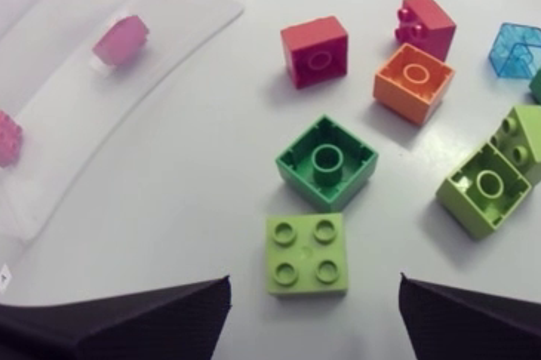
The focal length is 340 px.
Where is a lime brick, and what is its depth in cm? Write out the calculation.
Pixel: (309, 251)
Opposite edges: (264, 255), (345, 253)
Apparent size = √((345 - 264)² + (255 - 253)²) = 81 px
Actual size ≈ 3.2 cm
Distance from the camera = focal length × actual size / apparent size = 340 × 3.2 / 81 = 13.4 cm
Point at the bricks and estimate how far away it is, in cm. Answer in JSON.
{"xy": [120, 42], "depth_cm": 19.5}
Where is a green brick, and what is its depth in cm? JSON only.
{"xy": [328, 160], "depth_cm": 15.2}
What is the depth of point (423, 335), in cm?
8.9
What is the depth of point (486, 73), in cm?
18.3
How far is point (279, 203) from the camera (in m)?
0.159
